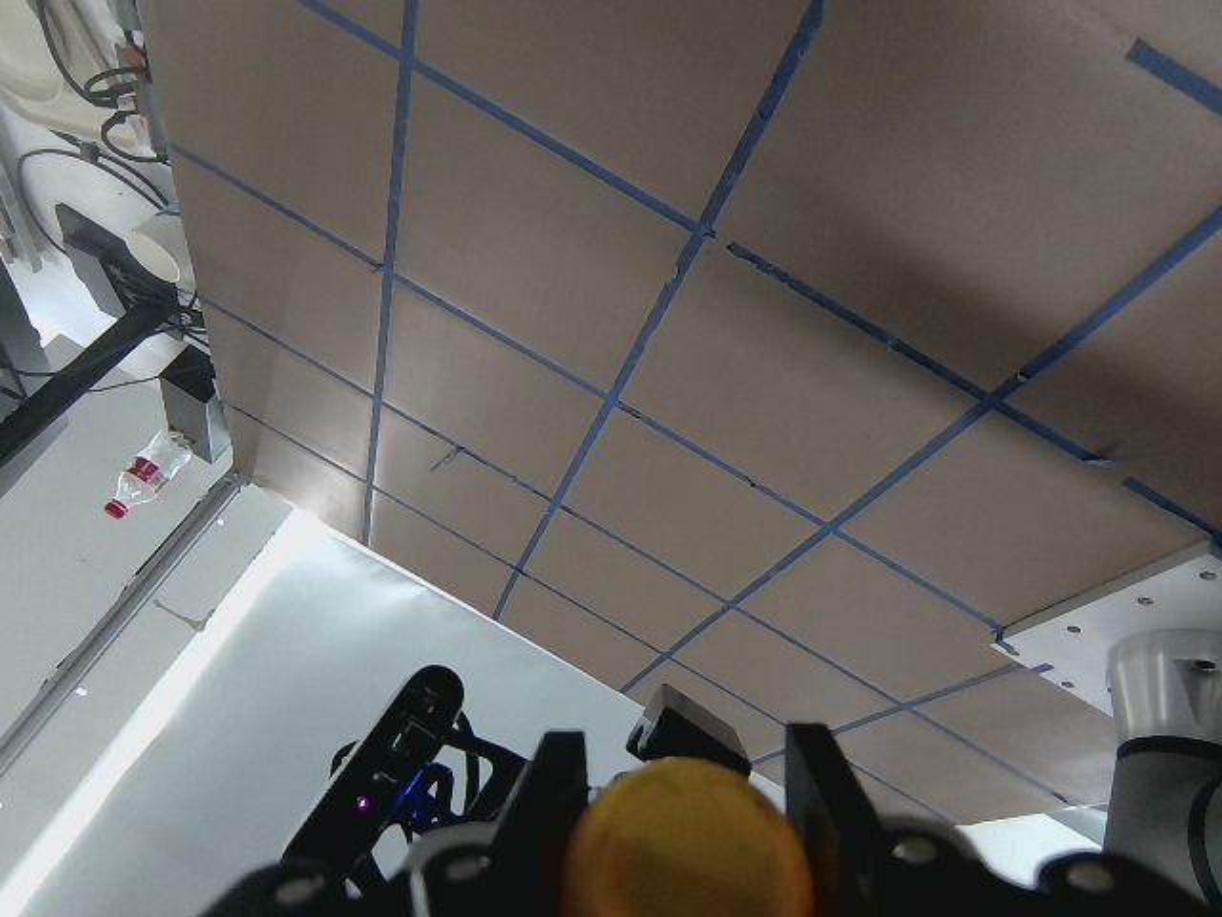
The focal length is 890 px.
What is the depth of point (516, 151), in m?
0.65
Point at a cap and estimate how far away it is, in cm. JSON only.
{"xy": [688, 849], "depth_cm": 12.3}
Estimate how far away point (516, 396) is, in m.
0.90
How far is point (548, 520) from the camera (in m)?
1.09
